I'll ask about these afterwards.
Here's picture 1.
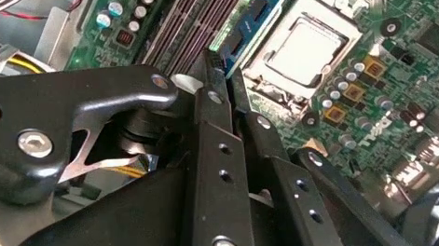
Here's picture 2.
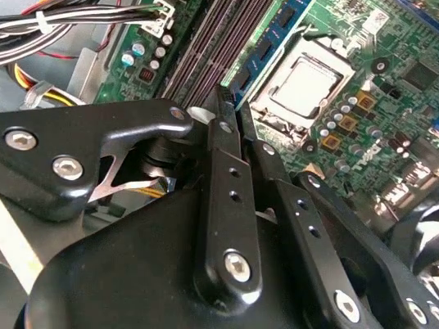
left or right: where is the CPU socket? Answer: right
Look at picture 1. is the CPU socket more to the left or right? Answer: right
